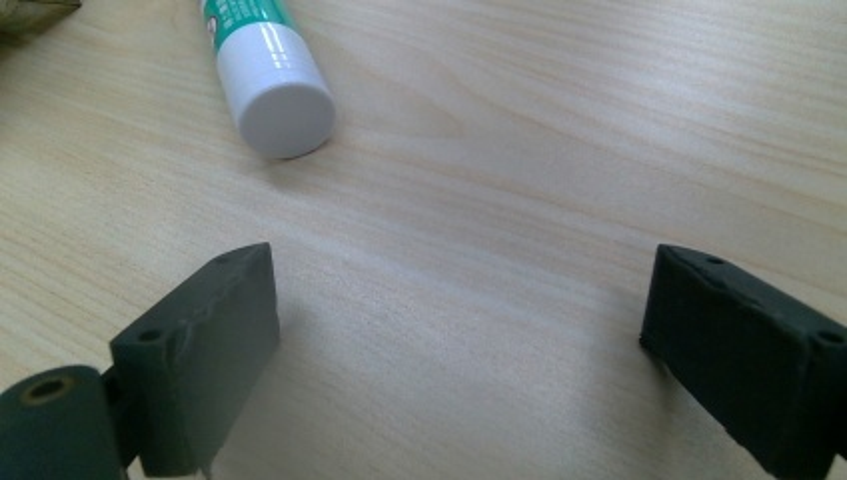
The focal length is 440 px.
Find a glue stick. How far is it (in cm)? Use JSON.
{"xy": [272, 81], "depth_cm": 10.6}
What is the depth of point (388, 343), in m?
0.10
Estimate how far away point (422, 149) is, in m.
0.13
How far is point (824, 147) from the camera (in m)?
0.13
